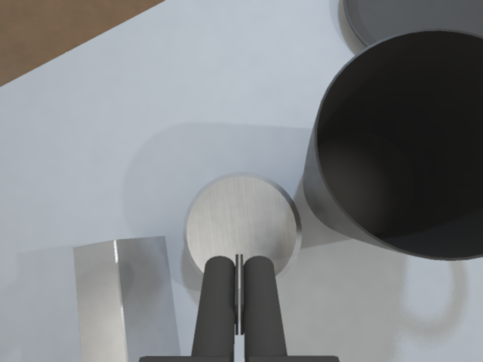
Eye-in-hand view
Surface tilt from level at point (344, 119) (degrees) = 87
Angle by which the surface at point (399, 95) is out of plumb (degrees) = 2
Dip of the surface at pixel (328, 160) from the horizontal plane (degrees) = 0
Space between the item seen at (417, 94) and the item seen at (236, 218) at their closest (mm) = 10
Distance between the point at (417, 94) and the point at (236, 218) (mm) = 134
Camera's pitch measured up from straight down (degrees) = 11
